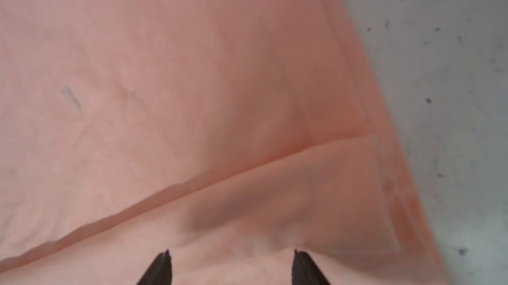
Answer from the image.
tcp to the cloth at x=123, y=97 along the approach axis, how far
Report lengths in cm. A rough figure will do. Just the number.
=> 5
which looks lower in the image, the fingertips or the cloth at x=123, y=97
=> the fingertips
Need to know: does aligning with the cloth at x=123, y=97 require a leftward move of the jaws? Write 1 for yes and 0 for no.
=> 1
